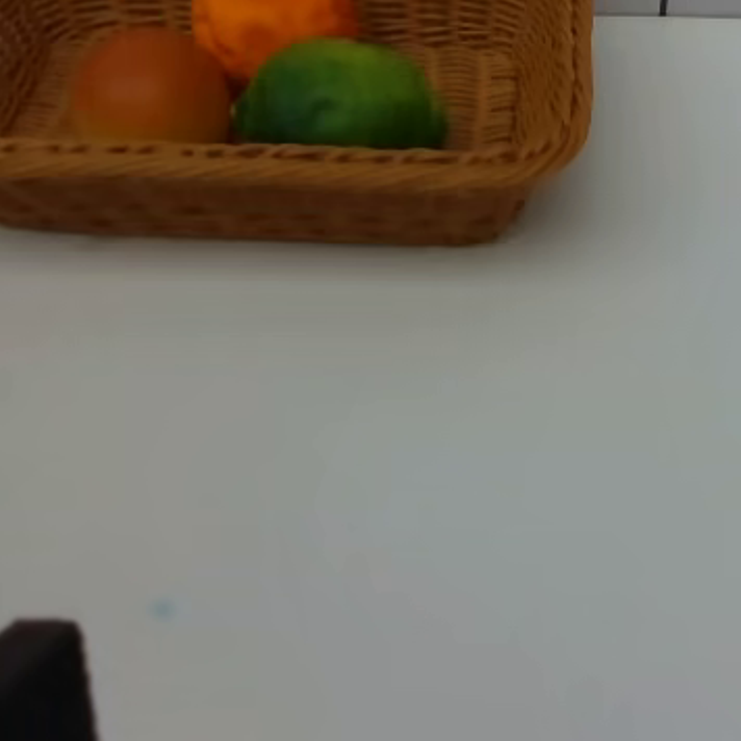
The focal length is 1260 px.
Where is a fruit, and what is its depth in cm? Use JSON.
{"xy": [331, 92], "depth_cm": 51.5}
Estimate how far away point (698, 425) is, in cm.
48.9
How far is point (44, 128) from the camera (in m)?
0.598
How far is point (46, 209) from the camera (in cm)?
53.4
